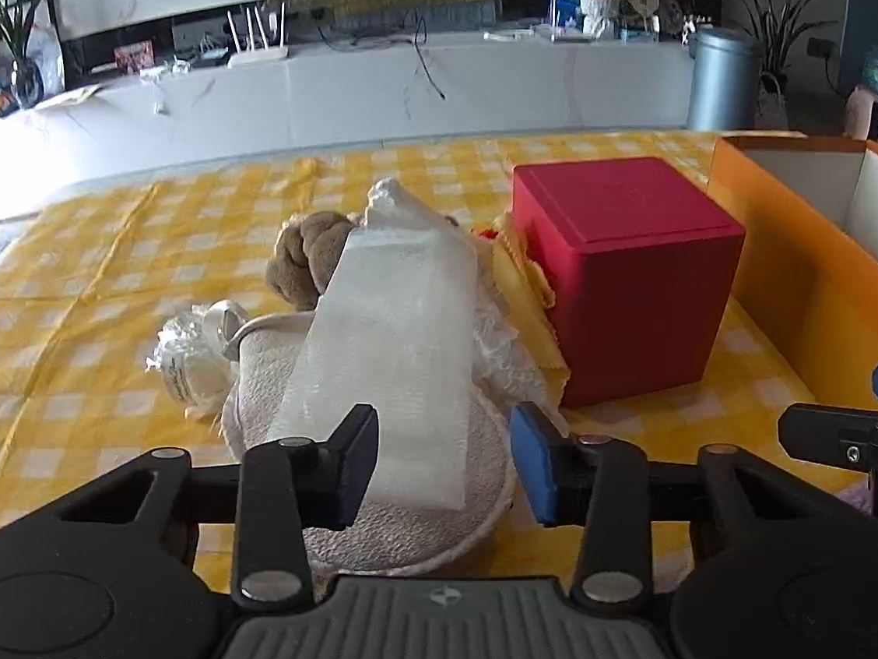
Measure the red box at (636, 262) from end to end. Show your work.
Real size ≈ 15.7 cm
Endpoints: (616, 160), (662, 389)
Apparent size = sqrt((662 - 616)^2 + (389 - 160)^2) = 234 px
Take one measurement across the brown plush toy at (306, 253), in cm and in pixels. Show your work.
Real size ≈ 6.0 cm
Endpoints: (285, 300), (326, 212)
Apparent size = sqrt((326 - 285)^2 + (300 - 212)^2) = 97 px
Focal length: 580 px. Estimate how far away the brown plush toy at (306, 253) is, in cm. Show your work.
Depth = focal length * real size / apparent size = 580 * 6.0 / 97 = 35.9 cm
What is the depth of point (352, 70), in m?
1.737
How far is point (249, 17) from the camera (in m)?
1.774
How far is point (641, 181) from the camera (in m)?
0.366
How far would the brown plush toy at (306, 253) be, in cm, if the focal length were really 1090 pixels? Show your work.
Depth = focal length * real size / apparent size = 1090 * 6.0 / 97 = 67.4 cm
